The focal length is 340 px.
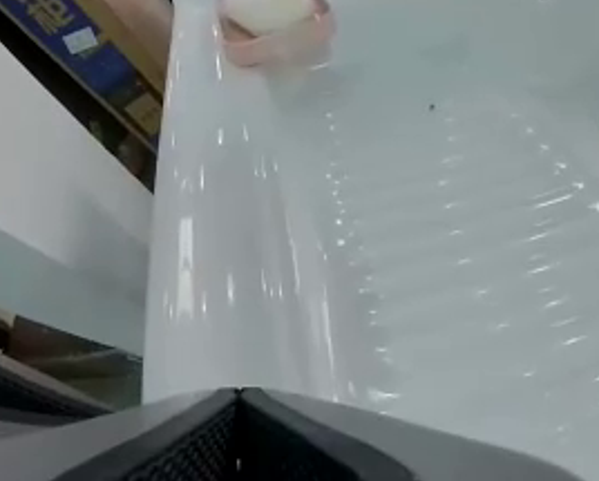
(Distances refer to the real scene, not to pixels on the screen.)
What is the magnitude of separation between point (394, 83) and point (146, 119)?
0.68 m

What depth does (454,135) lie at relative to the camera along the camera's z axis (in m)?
0.22

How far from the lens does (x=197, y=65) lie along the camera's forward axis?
0.754 ft

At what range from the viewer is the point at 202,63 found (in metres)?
0.23

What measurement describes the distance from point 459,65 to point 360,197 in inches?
5.80

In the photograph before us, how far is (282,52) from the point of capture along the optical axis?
224 mm

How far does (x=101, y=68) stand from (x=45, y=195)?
409 mm

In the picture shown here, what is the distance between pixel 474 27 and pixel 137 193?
0.57 metres

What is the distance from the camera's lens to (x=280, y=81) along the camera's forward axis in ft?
0.76

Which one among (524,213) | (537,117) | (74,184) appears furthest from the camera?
(74,184)

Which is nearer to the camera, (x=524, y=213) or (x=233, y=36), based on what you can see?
(x=524, y=213)

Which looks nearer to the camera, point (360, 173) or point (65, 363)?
point (360, 173)

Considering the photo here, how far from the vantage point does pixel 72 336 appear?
75.5 cm

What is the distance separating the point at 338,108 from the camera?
0.23 meters

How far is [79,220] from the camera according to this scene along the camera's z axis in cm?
39.5

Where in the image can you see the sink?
(483, 247)

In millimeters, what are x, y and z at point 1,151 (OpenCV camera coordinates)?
(-332, -101, 281)

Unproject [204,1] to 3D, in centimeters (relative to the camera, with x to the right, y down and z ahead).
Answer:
(-8.8, -24.3, 28.6)
